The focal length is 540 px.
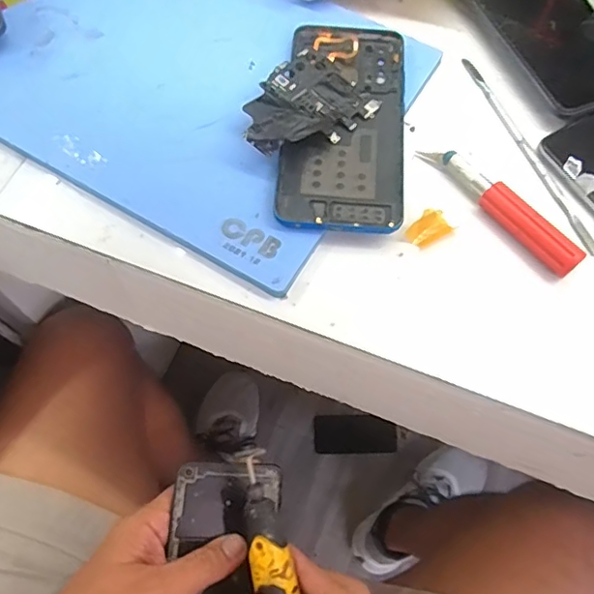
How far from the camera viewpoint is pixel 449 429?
0.364 metres

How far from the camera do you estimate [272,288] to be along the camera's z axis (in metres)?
0.304

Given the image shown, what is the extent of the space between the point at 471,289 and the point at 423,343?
47mm

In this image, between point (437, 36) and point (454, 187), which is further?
point (437, 36)

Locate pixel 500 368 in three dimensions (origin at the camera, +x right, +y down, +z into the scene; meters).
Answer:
(0.111, 0.039, 0.296)

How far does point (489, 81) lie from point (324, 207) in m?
0.164

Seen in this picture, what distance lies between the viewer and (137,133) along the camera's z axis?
1.141ft

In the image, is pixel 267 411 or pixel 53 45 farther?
pixel 267 411

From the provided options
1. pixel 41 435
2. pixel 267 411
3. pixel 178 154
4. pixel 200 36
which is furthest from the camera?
pixel 267 411

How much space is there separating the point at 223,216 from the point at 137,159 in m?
0.072

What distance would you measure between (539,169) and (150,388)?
1.629ft

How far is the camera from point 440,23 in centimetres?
40.8

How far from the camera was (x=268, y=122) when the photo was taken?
331 mm

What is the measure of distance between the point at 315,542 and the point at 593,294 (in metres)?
0.772

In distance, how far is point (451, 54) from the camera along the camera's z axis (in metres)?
0.392

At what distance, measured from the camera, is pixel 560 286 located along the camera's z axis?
1.045 ft

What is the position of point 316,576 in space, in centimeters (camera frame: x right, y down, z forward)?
(1.2, 16.8, 32.7)

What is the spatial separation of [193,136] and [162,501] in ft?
0.768

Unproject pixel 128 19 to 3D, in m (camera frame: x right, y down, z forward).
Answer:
(-0.121, -0.198, 0.389)

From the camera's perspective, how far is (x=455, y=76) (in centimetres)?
38.3

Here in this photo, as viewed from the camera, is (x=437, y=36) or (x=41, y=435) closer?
(x=437, y=36)

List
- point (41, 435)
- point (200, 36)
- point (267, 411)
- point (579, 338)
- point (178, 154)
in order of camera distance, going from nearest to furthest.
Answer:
point (579, 338) < point (178, 154) < point (200, 36) < point (41, 435) < point (267, 411)

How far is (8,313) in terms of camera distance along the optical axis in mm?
542
